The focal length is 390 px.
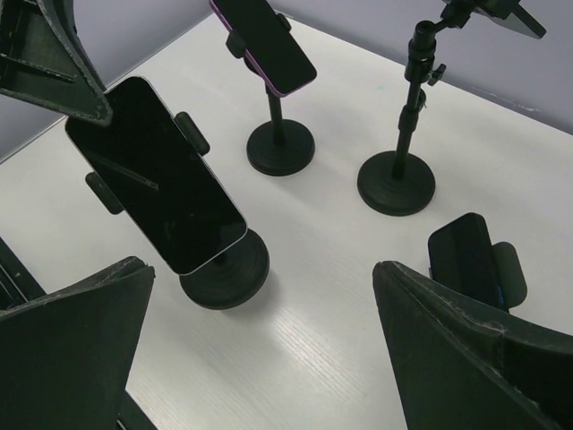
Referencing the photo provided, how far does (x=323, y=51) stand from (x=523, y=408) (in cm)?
78.3

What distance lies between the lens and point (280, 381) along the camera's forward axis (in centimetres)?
46.0

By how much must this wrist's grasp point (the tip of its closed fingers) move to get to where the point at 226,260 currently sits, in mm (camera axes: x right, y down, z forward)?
(-60, 35, 296)

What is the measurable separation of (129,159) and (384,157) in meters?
0.42

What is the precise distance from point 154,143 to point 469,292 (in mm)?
335

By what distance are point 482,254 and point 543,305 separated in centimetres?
15.9

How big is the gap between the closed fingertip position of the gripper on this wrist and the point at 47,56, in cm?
21.9

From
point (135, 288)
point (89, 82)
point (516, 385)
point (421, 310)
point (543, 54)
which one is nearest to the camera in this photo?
point (516, 385)

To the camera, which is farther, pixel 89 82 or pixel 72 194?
pixel 72 194

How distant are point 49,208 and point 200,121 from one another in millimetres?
293

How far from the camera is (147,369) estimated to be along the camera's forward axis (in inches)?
18.83

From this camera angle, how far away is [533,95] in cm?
62.5

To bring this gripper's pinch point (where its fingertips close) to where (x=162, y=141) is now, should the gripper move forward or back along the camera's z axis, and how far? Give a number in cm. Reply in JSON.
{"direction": "forward", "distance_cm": 12.5}

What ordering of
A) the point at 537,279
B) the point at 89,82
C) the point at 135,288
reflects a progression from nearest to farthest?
1. the point at 135,288
2. the point at 89,82
3. the point at 537,279

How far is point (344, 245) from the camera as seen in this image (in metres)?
0.55

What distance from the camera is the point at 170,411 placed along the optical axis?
45.2 centimetres

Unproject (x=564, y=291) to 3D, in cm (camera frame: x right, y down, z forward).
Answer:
(34.5, 9.5, 49.2)

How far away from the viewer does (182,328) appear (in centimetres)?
50.1

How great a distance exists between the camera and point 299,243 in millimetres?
553

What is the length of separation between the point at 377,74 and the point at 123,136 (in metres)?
0.57

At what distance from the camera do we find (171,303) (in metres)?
0.52

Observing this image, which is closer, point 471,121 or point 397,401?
point 397,401

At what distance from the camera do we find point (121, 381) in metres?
0.12

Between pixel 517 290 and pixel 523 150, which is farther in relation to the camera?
pixel 523 150

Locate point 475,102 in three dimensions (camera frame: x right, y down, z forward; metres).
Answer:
(0.319, -0.190, 0.663)

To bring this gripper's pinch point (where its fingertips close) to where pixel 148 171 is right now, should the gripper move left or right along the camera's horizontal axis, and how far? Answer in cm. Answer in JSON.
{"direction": "left", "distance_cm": 9.1}

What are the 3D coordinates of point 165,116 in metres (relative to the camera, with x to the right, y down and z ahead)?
(-0.087, -0.071, 0.271)
